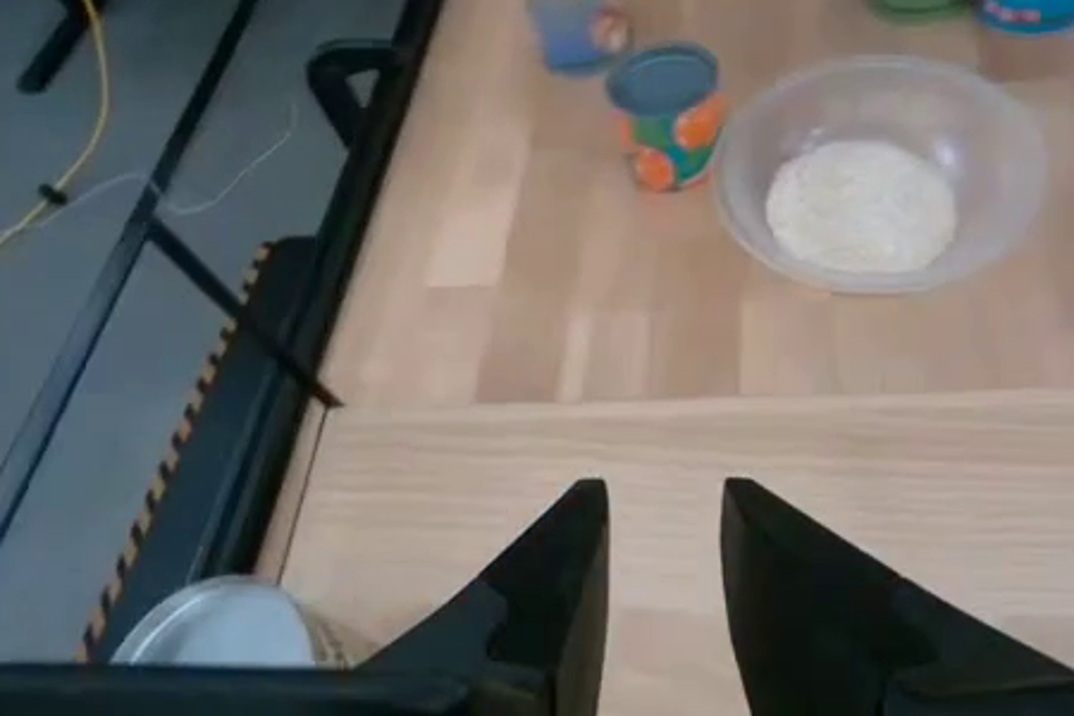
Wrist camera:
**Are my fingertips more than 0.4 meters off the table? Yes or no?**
no

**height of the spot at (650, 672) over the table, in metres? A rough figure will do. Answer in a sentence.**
Its height is 0.00 meters.

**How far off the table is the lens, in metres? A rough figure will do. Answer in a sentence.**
It's 0.30 meters up.

